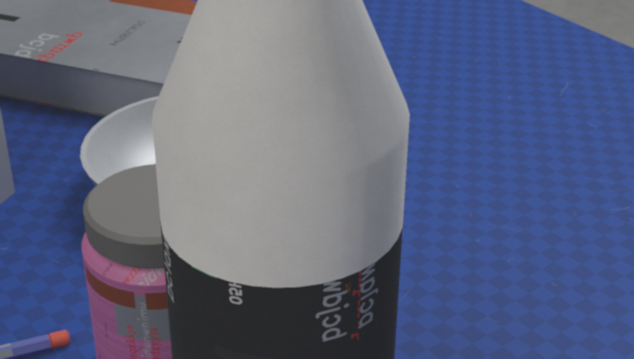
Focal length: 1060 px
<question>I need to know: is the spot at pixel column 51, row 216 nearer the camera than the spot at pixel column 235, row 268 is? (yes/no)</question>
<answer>no</answer>
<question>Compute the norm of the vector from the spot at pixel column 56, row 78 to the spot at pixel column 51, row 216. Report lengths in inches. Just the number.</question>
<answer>5</answer>
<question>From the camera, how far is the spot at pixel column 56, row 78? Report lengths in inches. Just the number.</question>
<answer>27</answer>
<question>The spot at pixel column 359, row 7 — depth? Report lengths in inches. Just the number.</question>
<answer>11</answer>
